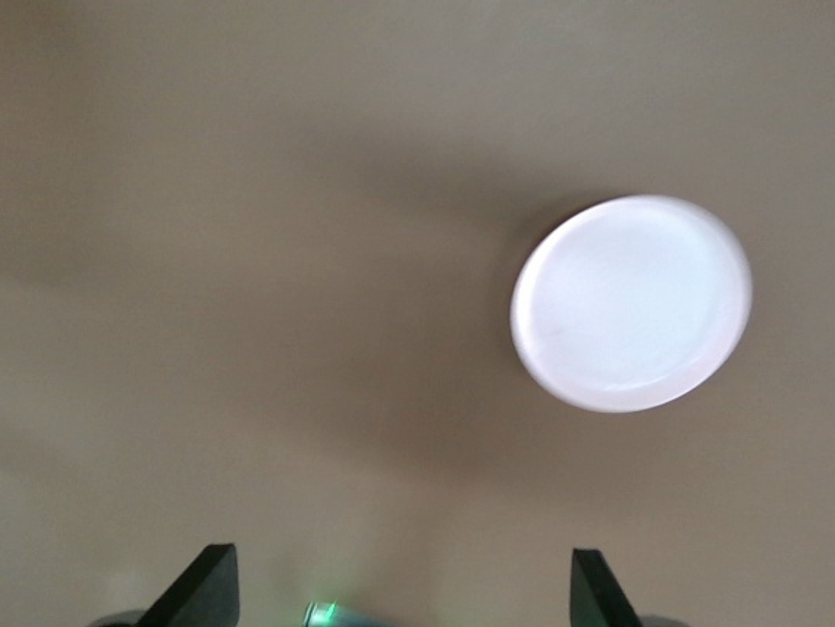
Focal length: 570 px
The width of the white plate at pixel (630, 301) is 0.194 m.
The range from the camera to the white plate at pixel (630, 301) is 0.477 m.
